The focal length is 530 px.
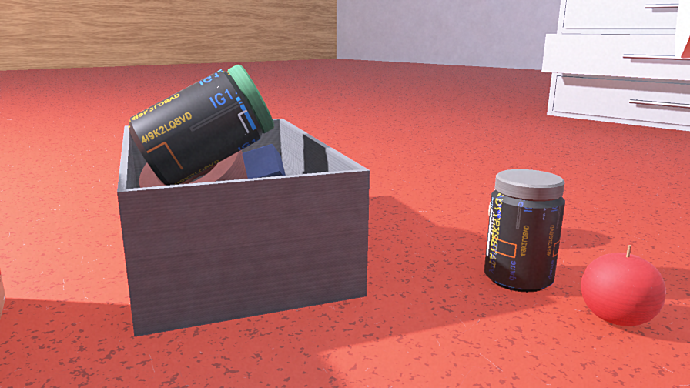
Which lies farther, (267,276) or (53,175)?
(53,175)

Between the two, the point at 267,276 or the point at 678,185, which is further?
the point at 678,185

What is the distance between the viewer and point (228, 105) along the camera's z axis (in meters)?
0.512

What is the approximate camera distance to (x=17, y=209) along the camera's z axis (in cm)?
71.3

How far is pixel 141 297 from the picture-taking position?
1.347 ft

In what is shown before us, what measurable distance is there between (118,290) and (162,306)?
9.9cm

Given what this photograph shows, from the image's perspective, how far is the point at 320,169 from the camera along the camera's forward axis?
0.560 metres

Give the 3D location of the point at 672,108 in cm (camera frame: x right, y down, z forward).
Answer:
(85.0, -22.3, 136.7)

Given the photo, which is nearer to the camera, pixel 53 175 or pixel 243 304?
pixel 243 304

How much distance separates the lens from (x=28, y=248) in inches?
23.04

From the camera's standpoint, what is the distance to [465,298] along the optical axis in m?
0.485

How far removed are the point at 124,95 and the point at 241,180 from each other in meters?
1.762

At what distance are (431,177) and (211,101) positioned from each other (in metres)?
0.476

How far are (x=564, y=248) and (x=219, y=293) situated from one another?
0.391 m

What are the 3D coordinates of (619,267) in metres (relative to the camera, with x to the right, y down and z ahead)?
(0.221, 0.059, 0.424)

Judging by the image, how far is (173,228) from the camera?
1.328 ft

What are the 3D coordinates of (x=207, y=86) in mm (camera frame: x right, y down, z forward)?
(-135, -106, 518)

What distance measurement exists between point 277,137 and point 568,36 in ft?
3.383

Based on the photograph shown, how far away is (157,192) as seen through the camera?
0.393 meters

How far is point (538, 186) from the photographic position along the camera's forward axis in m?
0.464

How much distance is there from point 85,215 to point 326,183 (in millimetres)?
414
